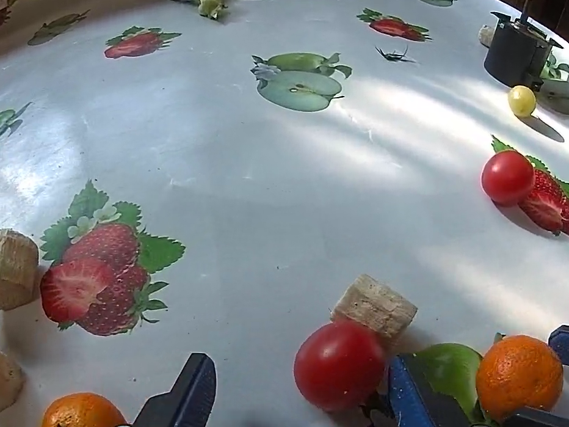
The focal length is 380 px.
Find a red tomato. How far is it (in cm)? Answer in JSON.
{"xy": [341, 363], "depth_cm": 11.7}
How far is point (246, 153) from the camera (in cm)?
20.7
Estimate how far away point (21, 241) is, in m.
0.14
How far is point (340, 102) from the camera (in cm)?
24.3
